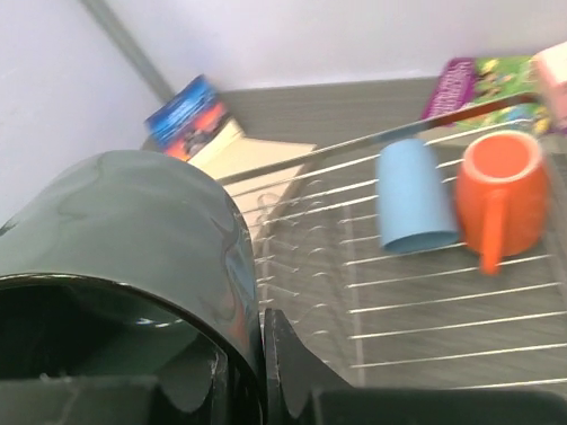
[request] Need to know how long the orange mug at (x=502, y=180) is before moving on. Give it in cm. Round it. Say it as you would aloud.
[reply] twelve centimetres
[request] What distance separates the dish rack from the camera? Give it in cm. Round it. Say it as you would aloud.
[reply] forty-seven centimetres
[request] The light blue cup width? Give it in cm. Round it. Say it as you would aloud.
[reply] seven centimetres
[request] Between the dark grey mug at (x=121, y=271) and the orange mug at (x=502, y=180), what's the distance? Give it in cm. Round it. Say it as you would aloud.
[reply] thirty-six centimetres
[request] Of the two, the orange mug at (x=502, y=180) and the light blue cup, which one is farther back?
[reply] the light blue cup
[request] How much length does the light blue cup have? Give it in cm. Round it. Say it as you would aloud.
[reply] twelve centimetres
